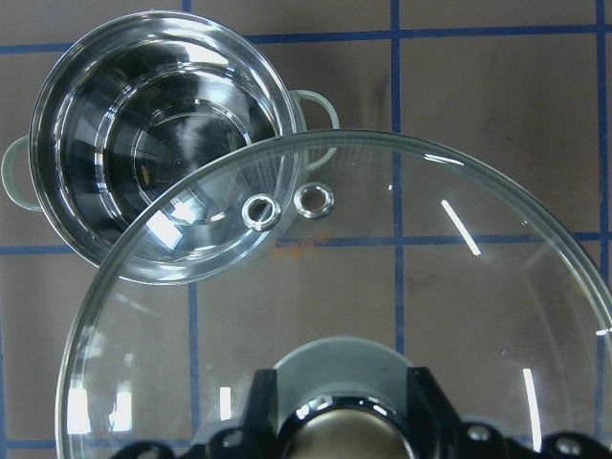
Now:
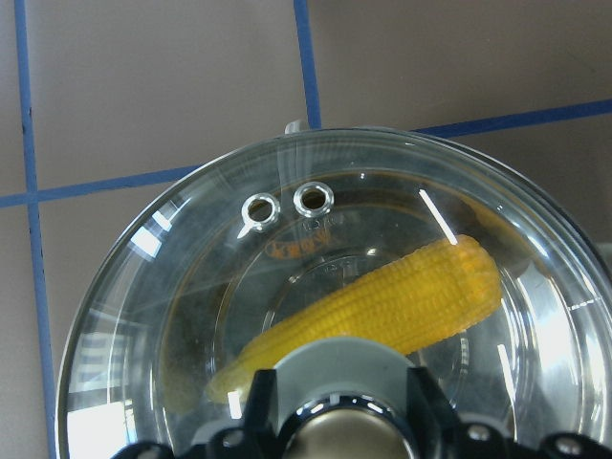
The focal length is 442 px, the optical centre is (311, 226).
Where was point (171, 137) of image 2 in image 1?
[87, 19]
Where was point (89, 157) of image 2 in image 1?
[27, 26]
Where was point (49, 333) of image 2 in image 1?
out of view
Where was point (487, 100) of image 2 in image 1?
[297, 21]
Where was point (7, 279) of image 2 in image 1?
out of view
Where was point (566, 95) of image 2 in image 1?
[346, 24]
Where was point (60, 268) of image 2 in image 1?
[3, 102]
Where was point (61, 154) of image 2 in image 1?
[7, 21]
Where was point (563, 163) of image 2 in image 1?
[338, 68]
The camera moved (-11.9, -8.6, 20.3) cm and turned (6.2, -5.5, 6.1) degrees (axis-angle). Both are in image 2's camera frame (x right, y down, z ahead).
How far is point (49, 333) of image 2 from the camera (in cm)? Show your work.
Match in image 1: out of view, so can't triangulate
Depth by eye ~ 35.9 cm
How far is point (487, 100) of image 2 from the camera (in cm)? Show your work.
Match in image 1: (297, 21)
Lens distortion: small
With the camera's turn undone = (297, 21) rotated by (-6.2, 5.5, -6.1) degrees = (321, 77)
Parallax in x = 321 - 487 = -166 px
Pixels from centre = 321 - 311 = 10 px
Depth = (focal length * move right - pixels from centre * move ahead) / parallax = (442 * (-11.9) - 10 * 20.3) / (-166) = (-5259.8 - 203) / (-166) = -5462.8 / (-166) = 32.9 cm
